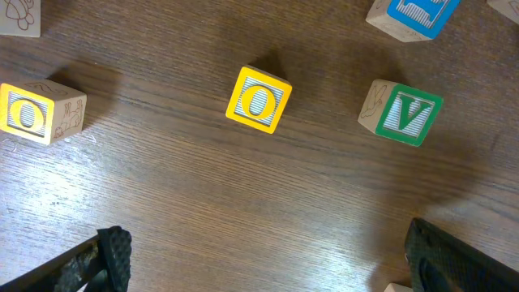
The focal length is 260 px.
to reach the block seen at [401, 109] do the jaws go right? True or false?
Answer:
True.
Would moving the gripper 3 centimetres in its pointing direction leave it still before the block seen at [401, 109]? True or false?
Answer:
True.
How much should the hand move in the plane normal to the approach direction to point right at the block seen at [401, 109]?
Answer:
Right by 8.0 centimetres, up by 2.6 centimetres.
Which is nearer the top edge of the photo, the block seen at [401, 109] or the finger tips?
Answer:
The block seen at [401, 109].
